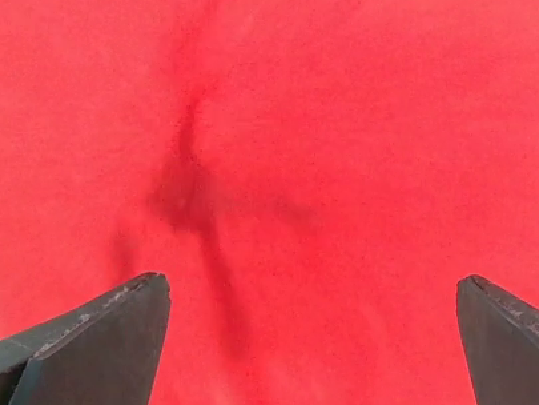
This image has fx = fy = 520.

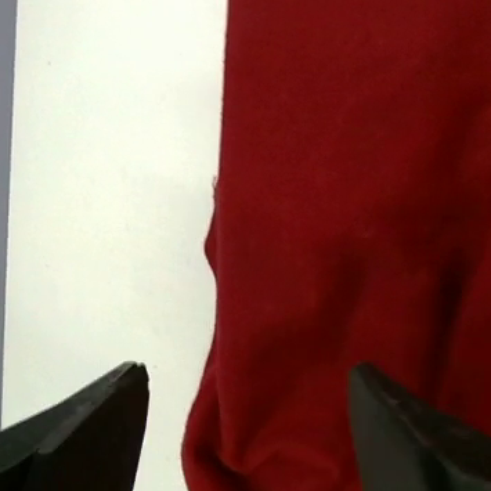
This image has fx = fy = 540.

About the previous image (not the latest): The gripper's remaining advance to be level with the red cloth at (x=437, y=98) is 88 mm.
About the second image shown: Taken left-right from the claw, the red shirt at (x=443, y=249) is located 61 mm to the right.
